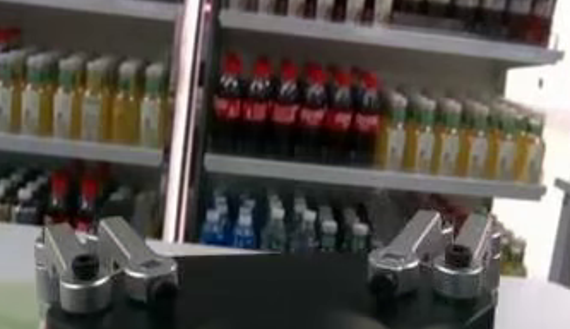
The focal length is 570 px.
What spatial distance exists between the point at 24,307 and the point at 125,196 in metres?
1.10

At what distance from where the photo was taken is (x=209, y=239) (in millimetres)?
1446

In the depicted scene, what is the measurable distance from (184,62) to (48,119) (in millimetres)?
401

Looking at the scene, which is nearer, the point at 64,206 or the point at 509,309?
the point at 509,309

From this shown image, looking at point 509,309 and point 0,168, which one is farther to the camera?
point 0,168

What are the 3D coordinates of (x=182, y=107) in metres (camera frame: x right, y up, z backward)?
(-0.232, 0.130, -1.270)

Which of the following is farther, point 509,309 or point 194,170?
point 194,170

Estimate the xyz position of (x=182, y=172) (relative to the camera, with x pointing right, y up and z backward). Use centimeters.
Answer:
(-23.7, -1.6, -130.7)

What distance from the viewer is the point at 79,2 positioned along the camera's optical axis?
1.33 metres

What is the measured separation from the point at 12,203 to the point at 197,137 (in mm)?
513

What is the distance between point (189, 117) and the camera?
127.6cm

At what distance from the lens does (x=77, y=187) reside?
1.48 metres

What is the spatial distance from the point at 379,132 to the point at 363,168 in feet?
0.34

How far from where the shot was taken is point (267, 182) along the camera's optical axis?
5.498 ft

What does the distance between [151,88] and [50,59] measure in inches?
10.71

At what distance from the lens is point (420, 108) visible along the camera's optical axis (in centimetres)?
144.0

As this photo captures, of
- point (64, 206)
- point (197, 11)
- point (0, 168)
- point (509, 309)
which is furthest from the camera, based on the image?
point (0, 168)

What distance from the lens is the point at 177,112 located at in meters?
1.27

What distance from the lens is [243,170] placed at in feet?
4.61

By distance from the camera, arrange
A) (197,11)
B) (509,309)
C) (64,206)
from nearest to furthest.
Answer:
(509,309)
(197,11)
(64,206)

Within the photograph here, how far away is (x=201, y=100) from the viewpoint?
1.30m

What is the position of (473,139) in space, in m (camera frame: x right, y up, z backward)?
(0.479, 0.066, -1.457)

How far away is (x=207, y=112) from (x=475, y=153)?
0.69 m
